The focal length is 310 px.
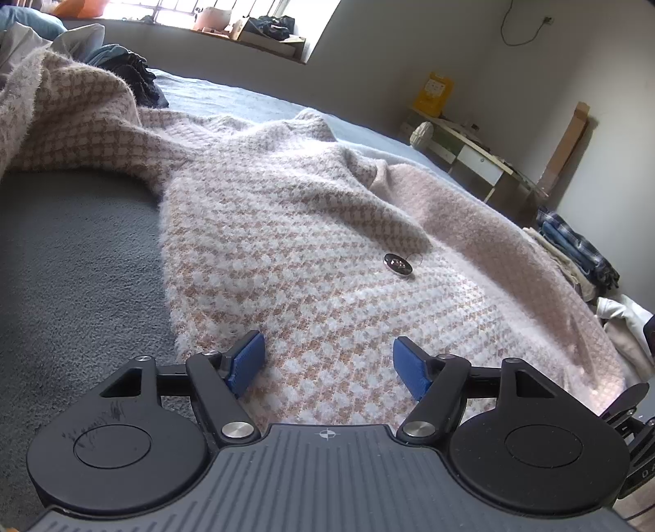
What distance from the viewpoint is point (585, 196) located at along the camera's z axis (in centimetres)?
129.3

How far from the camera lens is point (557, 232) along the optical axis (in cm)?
57.4

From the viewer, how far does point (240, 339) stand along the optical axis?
0.13 meters

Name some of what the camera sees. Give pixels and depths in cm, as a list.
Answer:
- low shelf (471, 152): 140.9 cm
- fuzzy pink-and-white houndstooth cardigan (294, 245): 20.3 cm

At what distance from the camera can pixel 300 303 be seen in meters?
0.17

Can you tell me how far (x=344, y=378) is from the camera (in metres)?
0.15

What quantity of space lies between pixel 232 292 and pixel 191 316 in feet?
0.09

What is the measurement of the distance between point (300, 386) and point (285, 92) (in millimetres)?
1564

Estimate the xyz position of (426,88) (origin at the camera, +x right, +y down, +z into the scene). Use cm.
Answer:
(57.0, -106.8, 154.0)

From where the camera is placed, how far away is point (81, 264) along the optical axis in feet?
0.42

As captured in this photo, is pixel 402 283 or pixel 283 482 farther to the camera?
pixel 402 283

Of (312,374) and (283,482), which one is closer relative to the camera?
(283,482)

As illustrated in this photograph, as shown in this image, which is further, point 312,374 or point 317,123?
point 317,123

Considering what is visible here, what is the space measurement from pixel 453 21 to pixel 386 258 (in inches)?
80.32

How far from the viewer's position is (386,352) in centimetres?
17.0

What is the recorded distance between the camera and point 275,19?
135.6 centimetres

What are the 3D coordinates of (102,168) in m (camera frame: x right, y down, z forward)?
(-0.180, -0.079, 0.185)

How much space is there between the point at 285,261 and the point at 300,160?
0.491 ft
